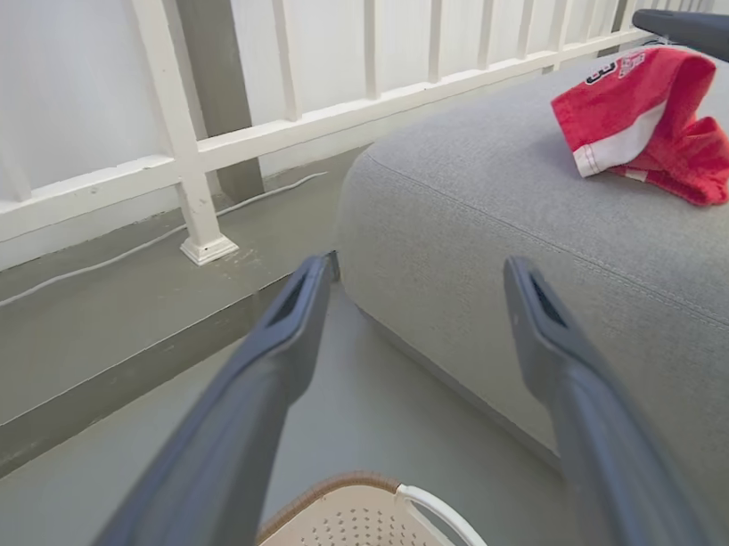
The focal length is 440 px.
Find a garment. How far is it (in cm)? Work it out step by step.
Location: (637, 136)
Endpoints: (626, 53), (655, 185)
Span in pixels = √((655 - 626)² + (185 - 53)²) = 135 px
Real span ≈ 12.2 cm
Depth = focal length · real span / span in pixels = 440 · 12.2 / 135 = 39.8 cm
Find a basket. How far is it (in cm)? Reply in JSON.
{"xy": [356, 510], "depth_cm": 39.6}
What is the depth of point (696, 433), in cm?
32.7
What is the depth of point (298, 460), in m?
0.534
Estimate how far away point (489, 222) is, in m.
0.416
